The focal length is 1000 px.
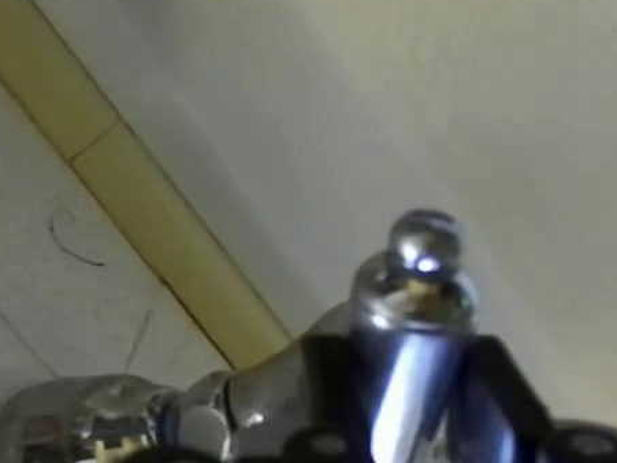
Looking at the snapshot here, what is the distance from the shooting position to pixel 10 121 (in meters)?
0.34

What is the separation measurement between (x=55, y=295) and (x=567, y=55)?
0.30 m

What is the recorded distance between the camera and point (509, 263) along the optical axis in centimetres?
54.8

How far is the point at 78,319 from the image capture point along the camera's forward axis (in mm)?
318

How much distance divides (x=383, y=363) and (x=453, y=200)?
382 mm

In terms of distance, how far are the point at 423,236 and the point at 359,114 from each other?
14.28 inches

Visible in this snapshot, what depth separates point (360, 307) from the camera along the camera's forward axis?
159 millimetres

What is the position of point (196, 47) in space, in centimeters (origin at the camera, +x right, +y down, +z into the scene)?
(-5.2, -8.4, 46.4)

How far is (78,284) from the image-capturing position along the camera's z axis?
329mm

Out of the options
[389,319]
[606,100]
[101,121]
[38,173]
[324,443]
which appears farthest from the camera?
[606,100]

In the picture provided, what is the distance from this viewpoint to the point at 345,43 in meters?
0.50

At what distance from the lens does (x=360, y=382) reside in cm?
16.3

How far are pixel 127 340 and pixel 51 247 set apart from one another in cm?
4.2

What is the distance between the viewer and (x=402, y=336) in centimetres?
15.5

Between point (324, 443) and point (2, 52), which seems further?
point (2, 52)

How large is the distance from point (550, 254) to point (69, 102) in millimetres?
288

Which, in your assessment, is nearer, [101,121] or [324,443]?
[324,443]

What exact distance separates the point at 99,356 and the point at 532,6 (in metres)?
0.29

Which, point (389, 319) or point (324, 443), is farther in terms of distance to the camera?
point (389, 319)

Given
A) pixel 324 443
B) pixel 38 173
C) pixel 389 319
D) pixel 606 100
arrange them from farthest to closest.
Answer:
1. pixel 606 100
2. pixel 38 173
3. pixel 389 319
4. pixel 324 443

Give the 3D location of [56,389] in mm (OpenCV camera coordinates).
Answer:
(-69, 43, 266)

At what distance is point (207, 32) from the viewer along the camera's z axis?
468 mm

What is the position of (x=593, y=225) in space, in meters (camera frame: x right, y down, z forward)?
(0.146, -0.002, 0.539)
